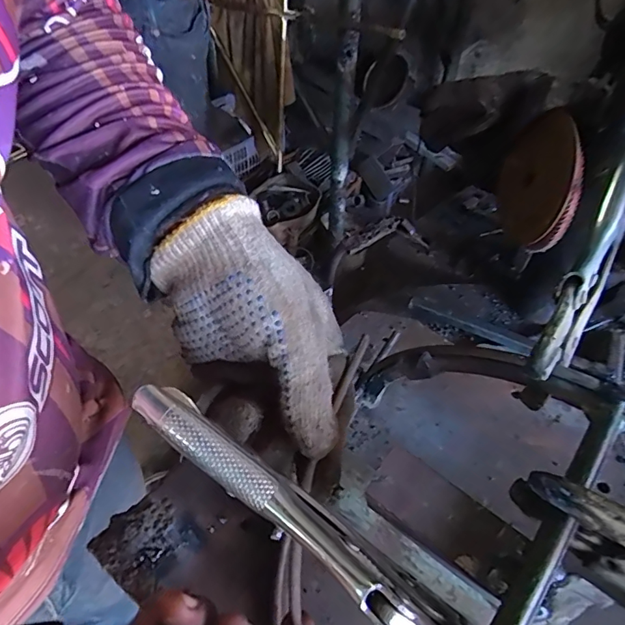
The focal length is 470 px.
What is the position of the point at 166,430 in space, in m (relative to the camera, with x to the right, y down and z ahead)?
(-0.057, 0.046, 0.182)

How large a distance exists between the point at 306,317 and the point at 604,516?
141 mm

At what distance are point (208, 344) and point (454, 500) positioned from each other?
0.145m

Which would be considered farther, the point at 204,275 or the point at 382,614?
the point at 204,275

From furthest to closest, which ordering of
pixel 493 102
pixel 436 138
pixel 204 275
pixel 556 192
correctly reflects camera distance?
1. pixel 436 138
2. pixel 493 102
3. pixel 556 192
4. pixel 204 275

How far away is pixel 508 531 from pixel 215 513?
0.170m

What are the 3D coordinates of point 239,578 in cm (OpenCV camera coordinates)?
(-4.1, 14.9, 26.3)

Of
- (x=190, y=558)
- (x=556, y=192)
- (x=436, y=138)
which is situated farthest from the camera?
(x=436, y=138)

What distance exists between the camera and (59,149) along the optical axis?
0.885 ft

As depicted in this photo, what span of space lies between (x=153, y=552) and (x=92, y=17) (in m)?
0.314

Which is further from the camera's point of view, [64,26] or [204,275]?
[64,26]

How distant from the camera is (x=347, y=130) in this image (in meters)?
1.173

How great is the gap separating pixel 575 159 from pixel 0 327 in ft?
1.182

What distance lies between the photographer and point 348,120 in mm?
1161

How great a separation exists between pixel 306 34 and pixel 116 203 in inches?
75.22

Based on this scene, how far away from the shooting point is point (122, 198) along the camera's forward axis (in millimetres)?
248

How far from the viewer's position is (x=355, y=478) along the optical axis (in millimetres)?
254

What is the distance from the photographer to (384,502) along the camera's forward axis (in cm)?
19.8

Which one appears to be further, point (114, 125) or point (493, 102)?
point (493, 102)

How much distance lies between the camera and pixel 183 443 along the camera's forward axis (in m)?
0.181

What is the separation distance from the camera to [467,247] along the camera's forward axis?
53.6 centimetres

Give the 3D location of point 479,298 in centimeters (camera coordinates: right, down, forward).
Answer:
(16.5, -1.4, 46.4)

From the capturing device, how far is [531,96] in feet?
1.171
